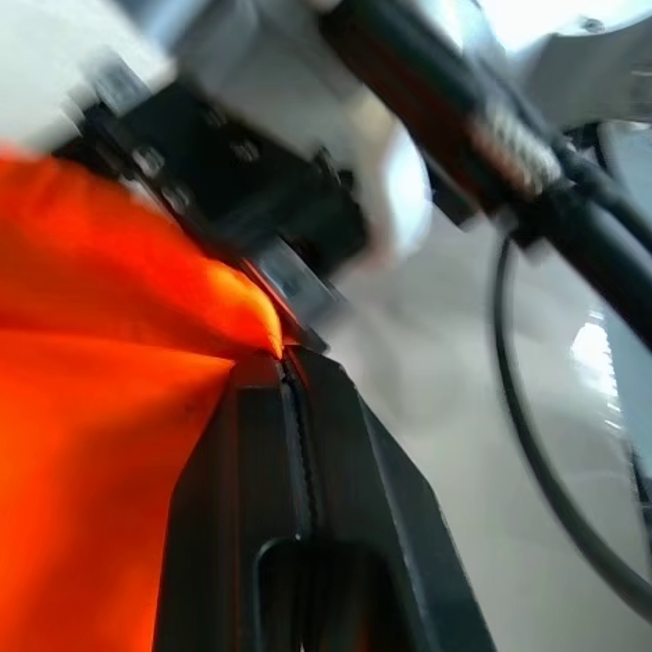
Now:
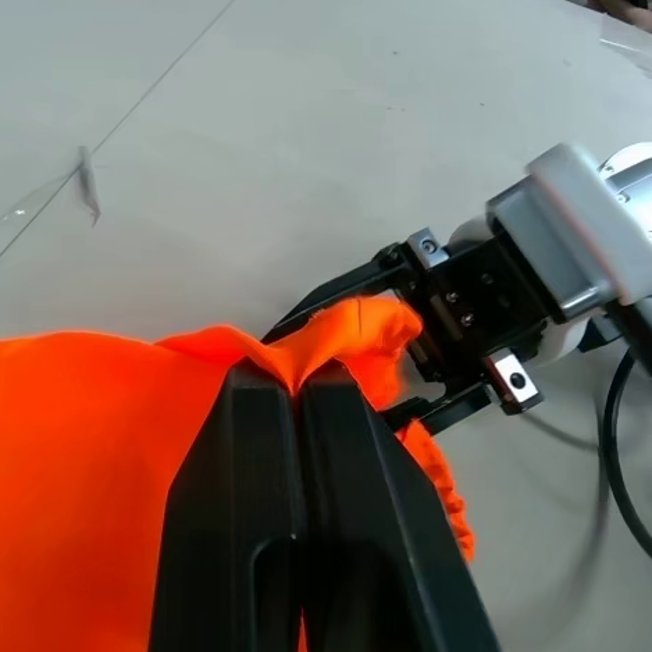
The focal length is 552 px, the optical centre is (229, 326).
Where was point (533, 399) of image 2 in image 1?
[321, 310]
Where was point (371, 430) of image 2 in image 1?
on the gripper
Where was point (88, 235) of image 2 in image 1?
out of view
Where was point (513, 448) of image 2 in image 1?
hidden
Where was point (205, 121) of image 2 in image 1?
out of view
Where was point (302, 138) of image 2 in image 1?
out of view
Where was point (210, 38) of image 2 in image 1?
out of view
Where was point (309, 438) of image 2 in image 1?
on the gripper
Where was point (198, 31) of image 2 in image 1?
out of view
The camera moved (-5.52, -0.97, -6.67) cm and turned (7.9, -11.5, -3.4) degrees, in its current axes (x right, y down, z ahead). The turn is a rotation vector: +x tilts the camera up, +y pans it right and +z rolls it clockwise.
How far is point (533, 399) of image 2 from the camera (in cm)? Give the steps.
Match in image 1: (321, 310)
Lens distortion: small
Without the rotation = (321, 310) rotated by (-7.9, 11.5, 3.4) degrees = (440, 397)
Parallax in x = 440 - 533 = -93 px
Pixels from centre = 440 - 229 = 211 px
Depth = (focal length * move right - pixels from centre * move ahead) / parallax = (552 * (-5.52) - 211 * (-6.67)) / (-93) = (-3047.04 - (-1407.37)) / (-93) = -1639.67 / (-93) = 17.6 cm
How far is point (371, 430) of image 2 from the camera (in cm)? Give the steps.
Match in image 1: it moves with the camera, so can't triangulate
Depth ≈ 7.0 cm
